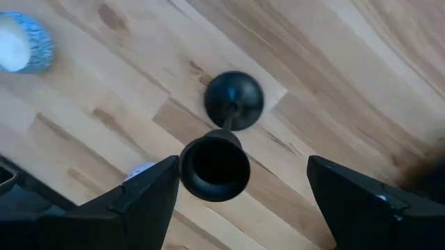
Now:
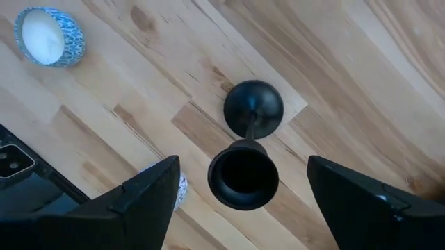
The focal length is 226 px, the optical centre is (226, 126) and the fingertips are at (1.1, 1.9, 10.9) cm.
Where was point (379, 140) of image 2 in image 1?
[360, 121]
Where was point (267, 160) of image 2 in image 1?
[237, 149]
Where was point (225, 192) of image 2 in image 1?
[198, 184]
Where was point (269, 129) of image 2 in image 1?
[251, 119]
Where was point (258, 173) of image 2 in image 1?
[230, 162]
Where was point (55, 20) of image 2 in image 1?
[18, 23]
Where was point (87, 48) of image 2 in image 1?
[56, 51]
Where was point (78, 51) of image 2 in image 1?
[46, 54]
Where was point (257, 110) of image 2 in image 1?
[237, 100]
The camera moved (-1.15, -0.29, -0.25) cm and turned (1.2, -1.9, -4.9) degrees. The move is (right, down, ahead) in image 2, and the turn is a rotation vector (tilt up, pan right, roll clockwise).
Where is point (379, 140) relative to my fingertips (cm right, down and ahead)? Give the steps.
In image 1: (360, 121)
Lens distortion: small
Corrected for the turn = (360, 121) rotated by (-1.2, 1.9, 4.9) degrees = (370, 138)
Shift in x = 370 − 379 = -9 px, too small to triangulate
Estimated depth ≈ 26.1 cm
Right of the camera ≈ 17.8 cm
Down from the camera ≈ 1.7 cm
Offset = (right, down, depth) − fingertips = (17.8, 1.7, 26.1) − (1.1, 1.9, 10.9) = (16.7, -0.2, 15.2) cm
If I closed now, would that point be between the fingertips? no
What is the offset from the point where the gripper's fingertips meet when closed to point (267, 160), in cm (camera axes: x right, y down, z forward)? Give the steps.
In image 1: (237, 149)
Lens distortion: small
Corrected for the turn = (237, 149) rotated by (-1.2, 1.9, 4.9) degrees = (242, 155)
Shift in x = 242 − 267 = -25 px
Pixels from centre = 242 − 226 = 16 px
Depth = (focal length × move right − pixels from centre × move ahead) ÷ shift = (226 × (-1.15) − 16 × (-0.25)) ÷ (-25) = (-259.9 − (-4)) ÷ (-25) = -255.9 ÷ (-25) = 10.2 cm
Right of the camera = (x − centre x) × depth ÷ focal length = (267 − 226) × 10.2 ÷ 226 = 1.9 cm
Down from the camera = (y − centre y) × depth ÷ focal length = (160 − 126) × 10.2 ÷ 226 = 1.5 cm
Offset = (right, down, depth) − fingertips = (1.9, 1.5, 10.2) − (1.1, 1.9, 10.9) = (0.8, -0.4, -0.7) cm
If I closed now, would that point be between the fingertips? yes
